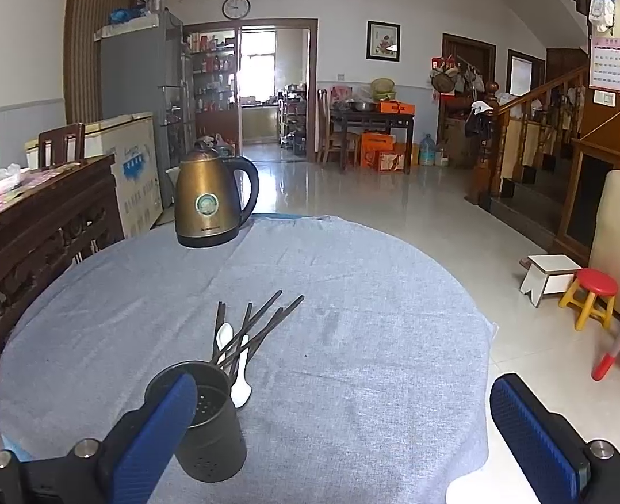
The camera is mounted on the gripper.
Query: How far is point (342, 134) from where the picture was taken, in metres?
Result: Approx. 4.228 m
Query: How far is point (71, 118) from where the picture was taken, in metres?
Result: Approx. 2.125 m
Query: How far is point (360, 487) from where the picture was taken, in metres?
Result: Approx. 0.280 m
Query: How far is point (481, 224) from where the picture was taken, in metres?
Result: Approx. 2.650 m
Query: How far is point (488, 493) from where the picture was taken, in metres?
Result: Approx. 0.672 m
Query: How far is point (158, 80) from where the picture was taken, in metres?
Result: Approx. 2.581 m
